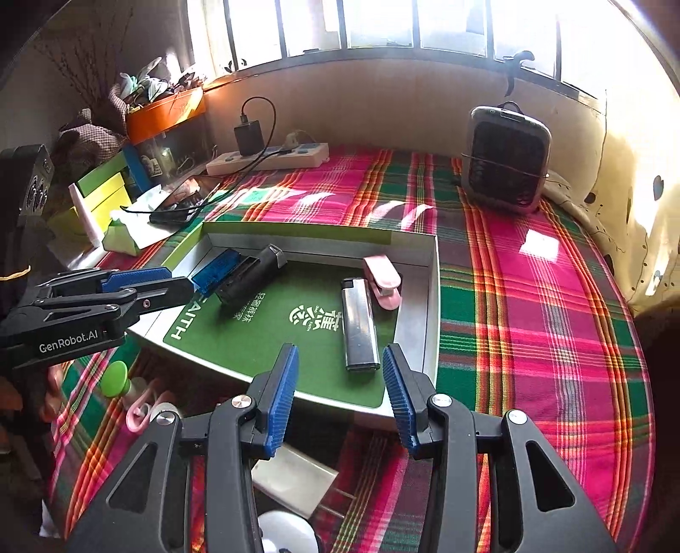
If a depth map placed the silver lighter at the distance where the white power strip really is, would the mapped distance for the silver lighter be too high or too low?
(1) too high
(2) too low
(1)
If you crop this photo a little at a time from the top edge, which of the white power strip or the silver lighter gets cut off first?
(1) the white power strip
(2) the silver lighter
(1)
